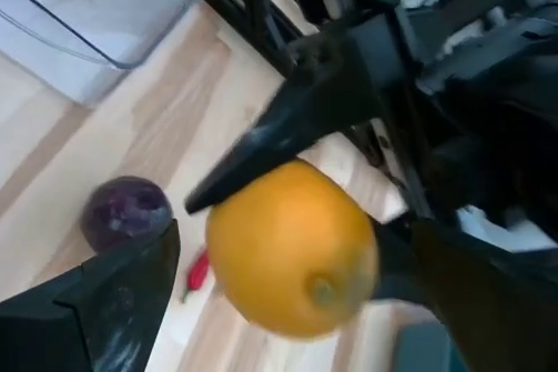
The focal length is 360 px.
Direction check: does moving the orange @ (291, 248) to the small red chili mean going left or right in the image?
Left
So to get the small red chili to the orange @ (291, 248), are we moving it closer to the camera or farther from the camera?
Closer
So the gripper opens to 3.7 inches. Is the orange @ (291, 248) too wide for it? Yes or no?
No
